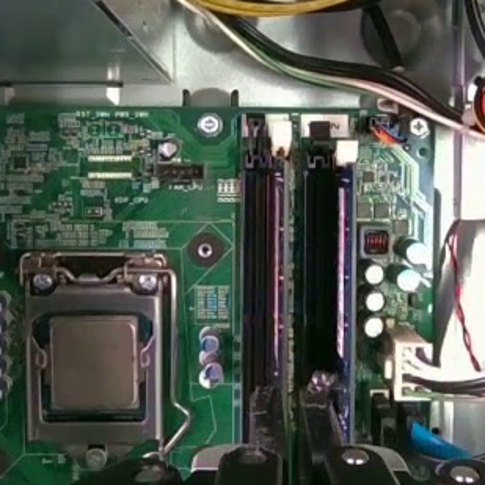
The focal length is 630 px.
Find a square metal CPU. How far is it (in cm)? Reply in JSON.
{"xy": [93, 347], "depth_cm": 20.9}
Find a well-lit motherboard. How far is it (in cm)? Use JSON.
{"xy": [10, 300], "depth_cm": 21.4}
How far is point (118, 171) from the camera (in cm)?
21.4
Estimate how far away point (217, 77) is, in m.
0.224
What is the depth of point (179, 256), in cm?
21.6
